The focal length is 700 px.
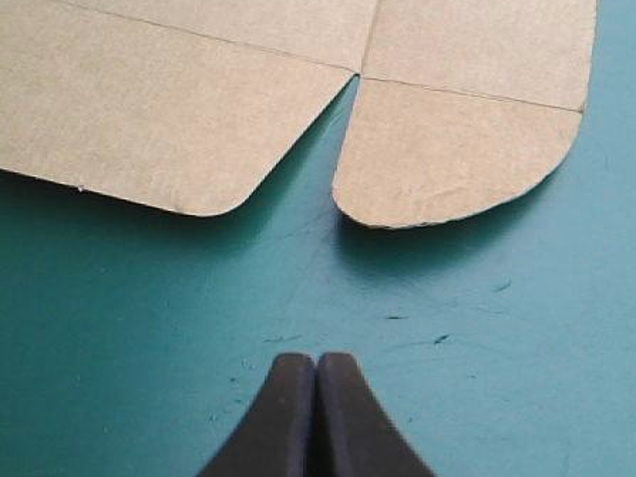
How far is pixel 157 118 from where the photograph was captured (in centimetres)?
29.6

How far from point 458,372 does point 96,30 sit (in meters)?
0.217

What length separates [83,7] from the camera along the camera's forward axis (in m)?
0.322

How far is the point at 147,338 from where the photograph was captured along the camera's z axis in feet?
0.864

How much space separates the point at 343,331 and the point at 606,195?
0.387ft

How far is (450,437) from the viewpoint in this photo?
0.246 metres

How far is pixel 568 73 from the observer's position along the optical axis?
11.91 inches

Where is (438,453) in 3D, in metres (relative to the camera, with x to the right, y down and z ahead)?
(0.041, 0.073, 0.244)

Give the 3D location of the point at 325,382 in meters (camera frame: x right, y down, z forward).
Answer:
(0.001, 0.021, 0.106)

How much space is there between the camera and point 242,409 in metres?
0.251

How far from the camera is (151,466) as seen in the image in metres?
0.244

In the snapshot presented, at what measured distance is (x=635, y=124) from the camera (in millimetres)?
294

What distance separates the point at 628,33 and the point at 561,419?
175 mm

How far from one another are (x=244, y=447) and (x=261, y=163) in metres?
0.206

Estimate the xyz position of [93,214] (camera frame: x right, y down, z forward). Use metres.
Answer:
(-0.092, -0.010, 0.286)

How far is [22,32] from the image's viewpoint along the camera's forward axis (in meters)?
0.316

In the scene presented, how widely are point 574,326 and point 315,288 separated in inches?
3.77

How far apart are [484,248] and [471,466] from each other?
3.18 inches
